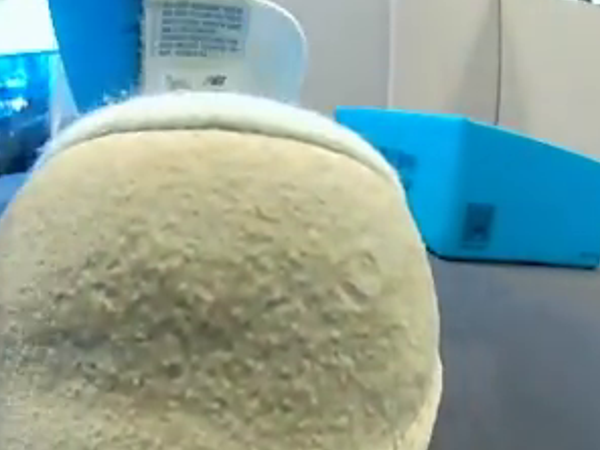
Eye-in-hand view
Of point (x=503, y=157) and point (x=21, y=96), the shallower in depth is point (x=503, y=157).
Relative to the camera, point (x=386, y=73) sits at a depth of 1.84 meters.
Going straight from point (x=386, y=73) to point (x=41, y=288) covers 1.97 meters.
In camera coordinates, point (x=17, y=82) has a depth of 1.73 meters.
